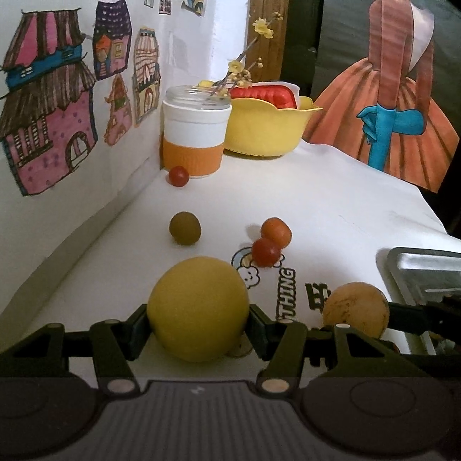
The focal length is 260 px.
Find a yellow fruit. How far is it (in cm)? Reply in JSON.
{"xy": [198, 304], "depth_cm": 12.1}
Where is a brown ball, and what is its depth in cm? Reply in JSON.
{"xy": [184, 228], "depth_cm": 22.2}
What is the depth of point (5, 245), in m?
0.118
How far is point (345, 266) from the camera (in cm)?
22.8
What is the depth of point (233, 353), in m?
0.158
